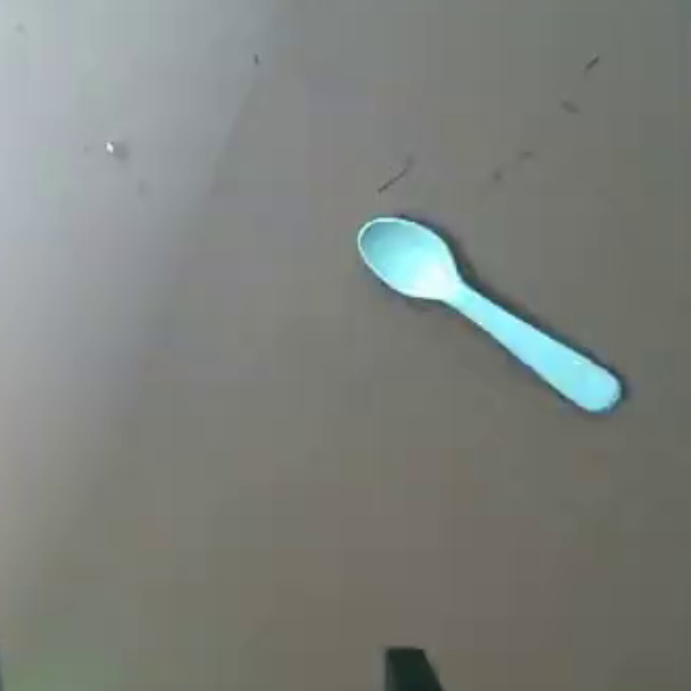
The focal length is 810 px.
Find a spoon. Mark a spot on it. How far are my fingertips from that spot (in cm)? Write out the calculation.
Where the fingertips would meet: at (197, 668), depth ≈ 15.6 cm
Spoon: at (409, 256), depth ≈ 40.7 cm
Ahead = object depth − fingertip depth = 40.7 − 15.6 = 25.1 cm
Right of the fingertips ≈ 9.3 cm
Down from the fingertips ≈ -11.9 cm
Total distance = √(ahead² + right² + down²) = √(25.1² + 9.3² + (-11.9)²) = 29.3 cm
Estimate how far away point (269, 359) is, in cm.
44.8
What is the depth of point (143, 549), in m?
0.518
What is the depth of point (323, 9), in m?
0.370
